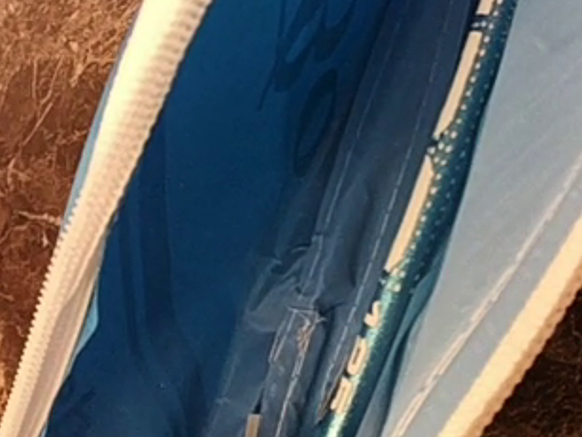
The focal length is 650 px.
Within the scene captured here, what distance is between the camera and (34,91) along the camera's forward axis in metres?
0.43

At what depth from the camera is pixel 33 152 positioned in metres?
0.41

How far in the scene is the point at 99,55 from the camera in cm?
37.8

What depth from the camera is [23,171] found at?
1.373 feet

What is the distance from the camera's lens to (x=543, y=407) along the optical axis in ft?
0.57

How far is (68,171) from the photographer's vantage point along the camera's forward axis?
0.37 metres

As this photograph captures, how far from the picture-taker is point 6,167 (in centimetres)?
43.9
